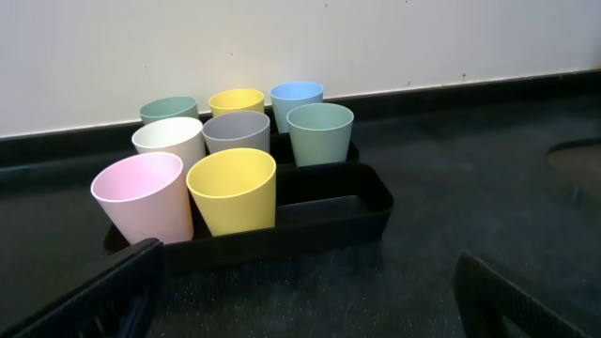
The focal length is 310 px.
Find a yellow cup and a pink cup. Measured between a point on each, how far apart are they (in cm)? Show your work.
Yellow cup: at (230, 179), depth ≈ 28.7 cm
Pink cup: at (146, 210), depth ≈ 24.0 cm
Difference across the image ≈ 6.1 cm
Depth difference = 28.7 - 24.0 = 4.7 cm
Straight-line distance = sqrt(difference across the image^2 + depth difference^2) = sqrt(6.1^2 + 4.7^2) = 7.7 cm
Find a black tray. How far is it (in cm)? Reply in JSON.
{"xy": [332, 196], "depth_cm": 35.1}
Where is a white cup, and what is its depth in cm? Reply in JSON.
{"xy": [182, 127], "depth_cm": 35.5}
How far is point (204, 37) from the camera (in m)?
0.43
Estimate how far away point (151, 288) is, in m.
0.10
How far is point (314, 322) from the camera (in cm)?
23.0
